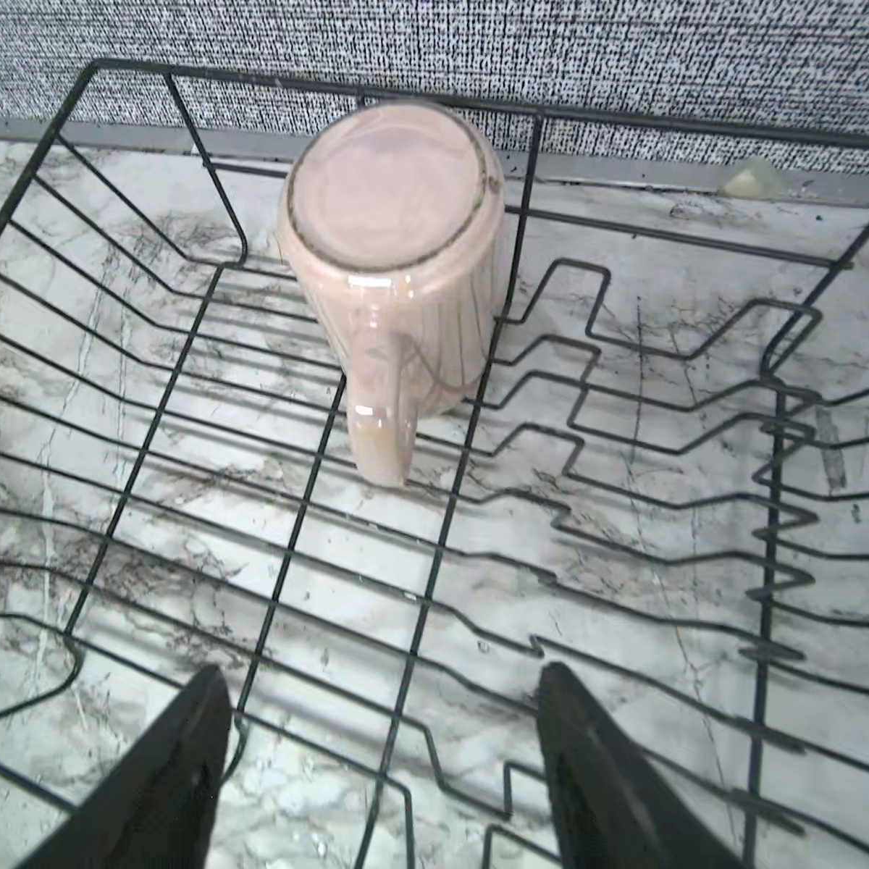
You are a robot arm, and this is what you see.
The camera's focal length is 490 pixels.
Robot: what's my move to the mug at pixel (392, 203) in my own frame, on all axes (millimeters)? Answer: 2 millimeters to the right, 75 millimeters up and 123 millimeters forward
Are the gripper fingertips closer than 160 millimeters to the dish rack at pixel (227, 378)? Return a boolean. Answer: false
